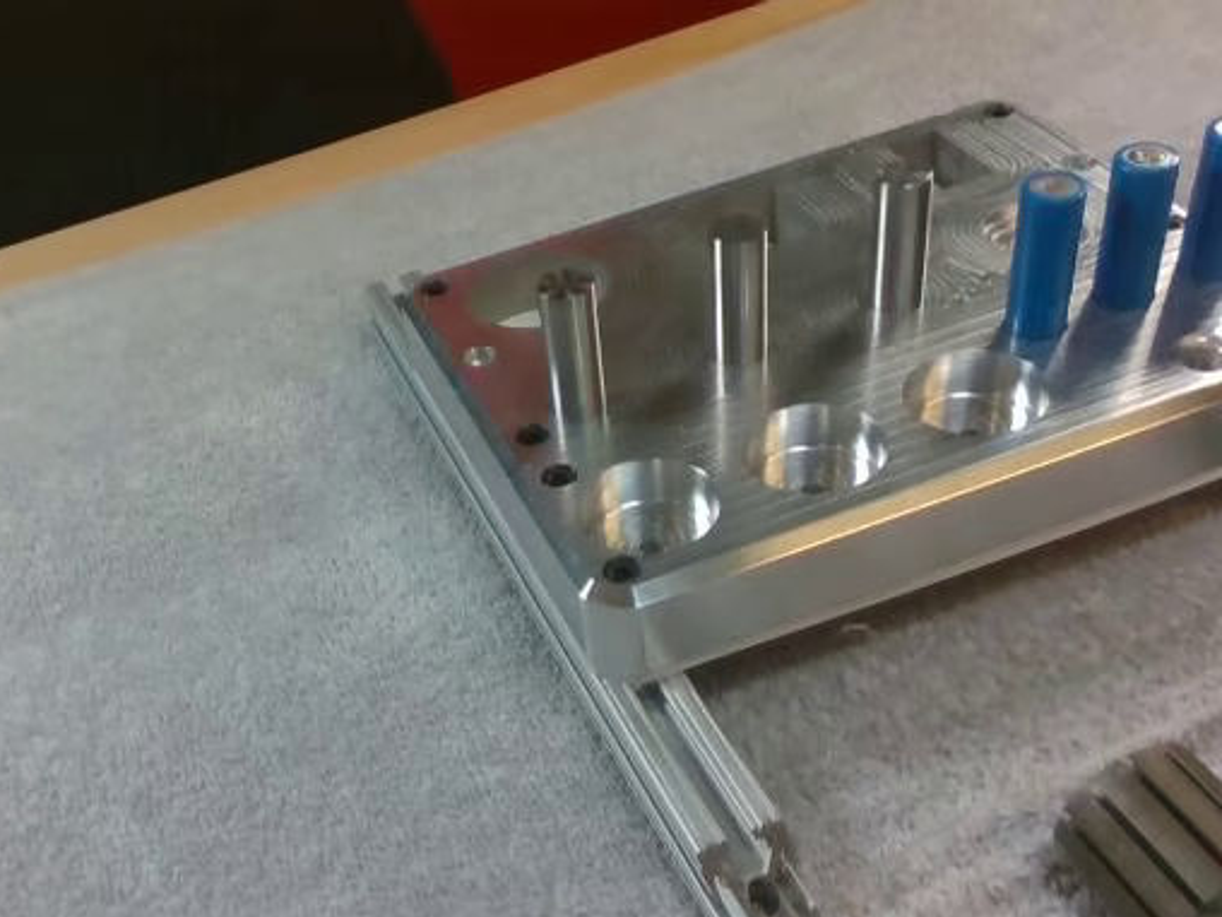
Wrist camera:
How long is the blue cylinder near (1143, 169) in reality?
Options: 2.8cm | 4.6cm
4.6cm
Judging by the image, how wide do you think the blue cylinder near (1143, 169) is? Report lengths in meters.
0.017m.
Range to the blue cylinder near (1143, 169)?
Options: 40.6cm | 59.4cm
40.6cm
